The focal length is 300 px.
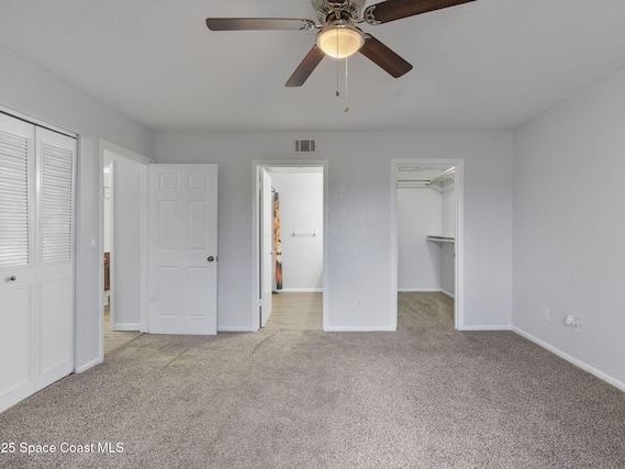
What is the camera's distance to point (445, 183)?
236 inches

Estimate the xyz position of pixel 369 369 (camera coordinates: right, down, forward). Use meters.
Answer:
(0.52, 1.22, 2.71)

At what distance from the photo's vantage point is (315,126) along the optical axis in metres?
3.64

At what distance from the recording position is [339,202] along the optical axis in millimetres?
3784

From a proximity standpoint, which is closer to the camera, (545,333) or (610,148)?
(610,148)

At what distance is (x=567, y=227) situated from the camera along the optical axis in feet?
9.22

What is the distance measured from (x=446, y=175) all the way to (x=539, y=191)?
1.87 m

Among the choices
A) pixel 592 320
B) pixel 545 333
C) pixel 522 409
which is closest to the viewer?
pixel 522 409

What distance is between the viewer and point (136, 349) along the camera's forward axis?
3315 millimetres

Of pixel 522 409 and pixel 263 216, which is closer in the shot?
pixel 522 409

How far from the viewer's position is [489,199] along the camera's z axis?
12.1 feet

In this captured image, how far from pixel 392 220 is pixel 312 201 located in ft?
9.21

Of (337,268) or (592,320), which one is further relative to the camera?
(337,268)

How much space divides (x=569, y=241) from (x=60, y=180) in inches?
181

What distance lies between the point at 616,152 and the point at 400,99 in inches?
70.6

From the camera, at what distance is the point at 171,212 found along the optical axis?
12.3 feet

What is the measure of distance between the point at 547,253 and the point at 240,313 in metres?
3.55

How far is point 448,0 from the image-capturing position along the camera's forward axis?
4.07 feet

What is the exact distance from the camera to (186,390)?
2437 mm

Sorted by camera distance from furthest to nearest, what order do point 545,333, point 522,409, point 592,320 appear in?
1. point 545,333
2. point 592,320
3. point 522,409

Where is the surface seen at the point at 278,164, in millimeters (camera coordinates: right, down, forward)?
(-421, -888, 3848)

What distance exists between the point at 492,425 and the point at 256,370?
1864mm

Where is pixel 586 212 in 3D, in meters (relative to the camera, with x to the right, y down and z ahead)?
(2.44, -0.20, 2.60)
